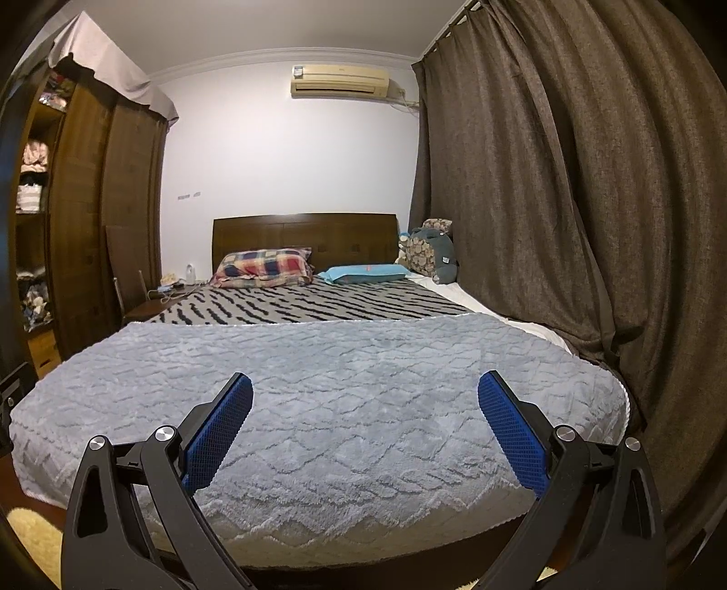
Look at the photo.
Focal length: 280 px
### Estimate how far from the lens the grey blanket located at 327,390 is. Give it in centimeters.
52 centimetres

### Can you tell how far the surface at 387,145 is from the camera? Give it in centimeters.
209 centimetres

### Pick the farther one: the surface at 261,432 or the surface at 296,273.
The surface at 296,273

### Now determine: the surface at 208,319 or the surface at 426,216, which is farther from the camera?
The surface at 426,216

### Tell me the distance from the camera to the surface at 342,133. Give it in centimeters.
201 centimetres

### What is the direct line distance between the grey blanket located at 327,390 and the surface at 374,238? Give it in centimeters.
178 centimetres

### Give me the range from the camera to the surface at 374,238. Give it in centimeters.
218 centimetres

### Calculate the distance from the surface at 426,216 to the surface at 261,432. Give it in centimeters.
212 centimetres

